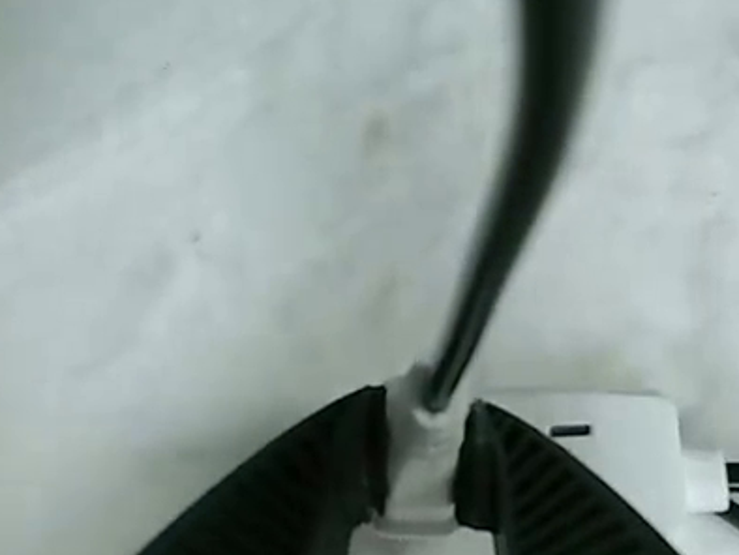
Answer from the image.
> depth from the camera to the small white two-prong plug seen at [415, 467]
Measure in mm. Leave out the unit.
130
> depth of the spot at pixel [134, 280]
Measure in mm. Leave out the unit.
193
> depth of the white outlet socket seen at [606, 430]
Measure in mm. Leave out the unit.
152
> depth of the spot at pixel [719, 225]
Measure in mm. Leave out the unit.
179
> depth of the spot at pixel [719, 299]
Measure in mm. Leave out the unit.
172
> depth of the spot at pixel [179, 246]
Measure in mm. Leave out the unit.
196
